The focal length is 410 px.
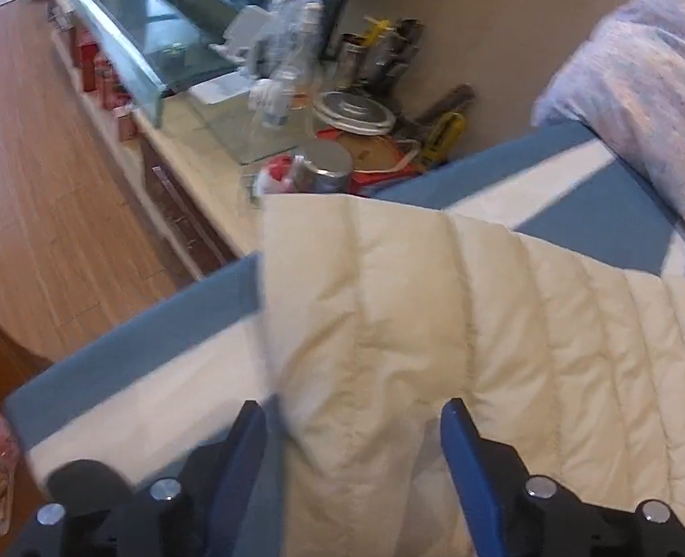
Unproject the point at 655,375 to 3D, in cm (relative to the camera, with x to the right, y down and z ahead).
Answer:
(18.8, 5.5, 18.9)

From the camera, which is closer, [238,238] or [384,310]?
[384,310]

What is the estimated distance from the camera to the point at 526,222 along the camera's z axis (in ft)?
0.841

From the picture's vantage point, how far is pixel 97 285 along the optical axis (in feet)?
2.741

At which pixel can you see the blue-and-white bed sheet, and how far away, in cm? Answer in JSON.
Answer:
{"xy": [145, 382], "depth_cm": 12.5}

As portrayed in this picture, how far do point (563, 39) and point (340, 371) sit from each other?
61.4 cm

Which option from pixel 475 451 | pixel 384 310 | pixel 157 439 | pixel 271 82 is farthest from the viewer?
pixel 271 82

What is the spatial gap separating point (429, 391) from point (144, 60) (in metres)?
0.806

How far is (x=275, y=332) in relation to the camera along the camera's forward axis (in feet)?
0.437

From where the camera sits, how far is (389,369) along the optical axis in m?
0.133

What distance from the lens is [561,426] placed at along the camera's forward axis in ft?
0.476

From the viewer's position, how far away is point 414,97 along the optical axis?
2.356 ft

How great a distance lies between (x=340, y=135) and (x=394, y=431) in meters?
0.590

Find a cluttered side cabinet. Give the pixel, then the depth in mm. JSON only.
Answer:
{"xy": [305, 95], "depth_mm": 642}

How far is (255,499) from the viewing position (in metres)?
0.118

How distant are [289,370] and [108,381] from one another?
6.4cm

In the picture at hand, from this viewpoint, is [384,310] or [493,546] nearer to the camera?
[493,546]

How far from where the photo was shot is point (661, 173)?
1.055ft

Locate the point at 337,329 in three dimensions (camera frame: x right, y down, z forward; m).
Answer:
(-0.002, 0.017, 0.134)
